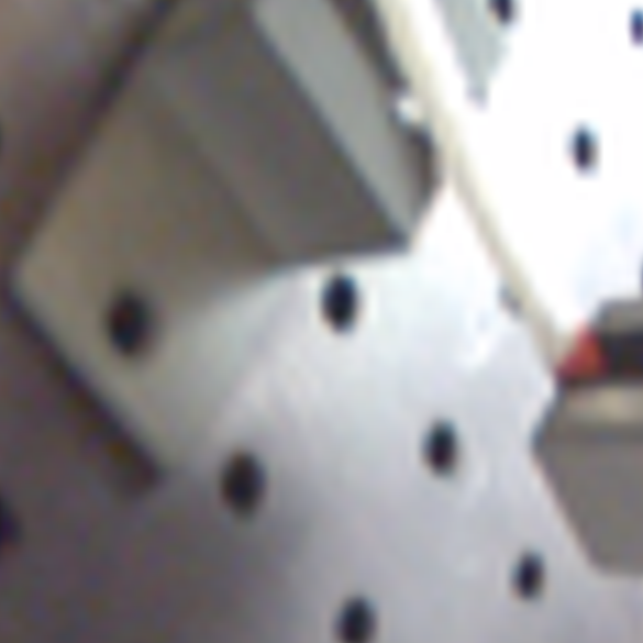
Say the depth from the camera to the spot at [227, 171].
14.9 centimeters
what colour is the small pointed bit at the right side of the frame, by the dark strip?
Red.
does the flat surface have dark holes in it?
Yes, several dark holes.
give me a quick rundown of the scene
Blurry close-up of a pale surface dotted with dark round holes. A big angular grey piece sits at the upper left, and another grey piece pokes in at the right edge near a small red patch. A thin cream-coloured strip runs diagonally down from the top, and the upper right is very bright.
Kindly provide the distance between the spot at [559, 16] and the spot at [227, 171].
7.3 centimeters
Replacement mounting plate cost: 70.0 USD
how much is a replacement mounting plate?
A replacement mounting plate costs 70.0 USD.
